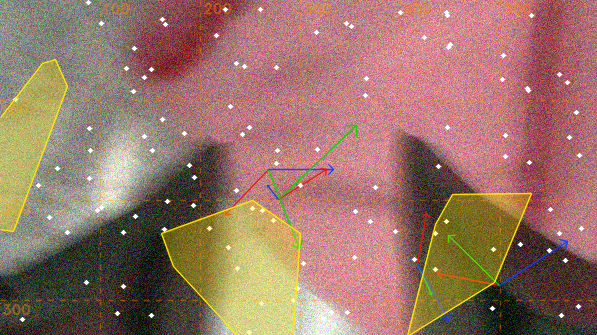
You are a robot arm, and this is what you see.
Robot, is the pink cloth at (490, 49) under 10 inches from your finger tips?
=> yes
